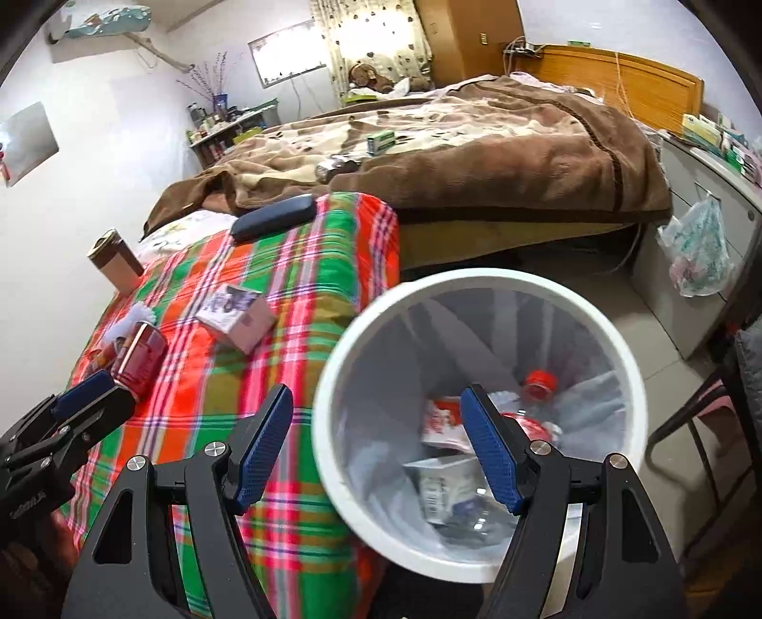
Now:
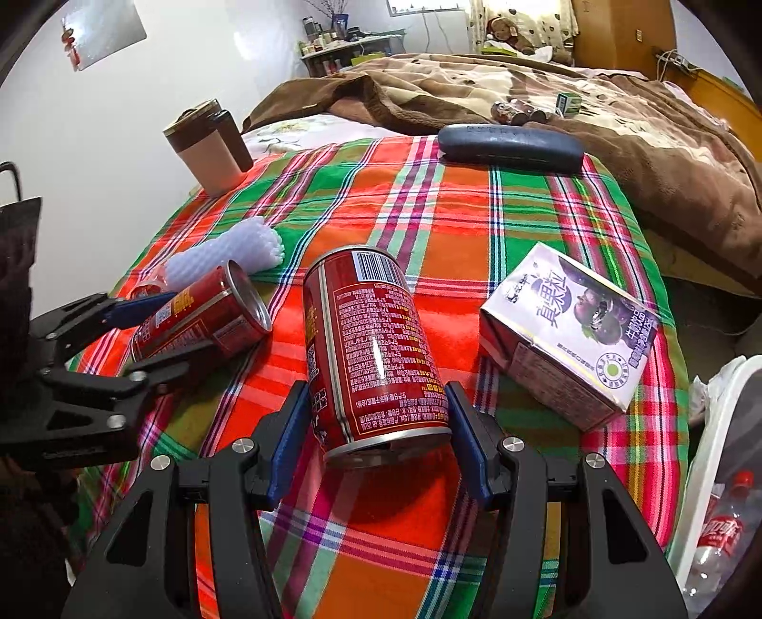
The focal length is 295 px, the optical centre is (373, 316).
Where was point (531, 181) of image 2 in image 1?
[275, 239]
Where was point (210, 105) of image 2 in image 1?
[112, 235]
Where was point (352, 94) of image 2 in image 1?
[216, 189]
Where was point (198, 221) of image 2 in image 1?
[119, 313]
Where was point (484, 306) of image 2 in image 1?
[196, 315]
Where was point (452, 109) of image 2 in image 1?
[281, 184]
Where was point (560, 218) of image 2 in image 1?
[276, 258]
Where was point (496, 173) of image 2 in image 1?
[258, 242]
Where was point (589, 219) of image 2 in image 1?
[294, 251]
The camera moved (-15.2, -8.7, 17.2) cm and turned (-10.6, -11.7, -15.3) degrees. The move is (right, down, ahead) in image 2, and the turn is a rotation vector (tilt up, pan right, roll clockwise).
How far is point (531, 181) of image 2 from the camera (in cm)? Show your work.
In image 1: (275, 239)
Lens distortion: too large to triangulate
Depth: about 20.4 cm
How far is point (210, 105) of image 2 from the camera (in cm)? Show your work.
In image 1: (112, 235)
Lens distortion: too large to triangulate
Depth: about 25.3 cm
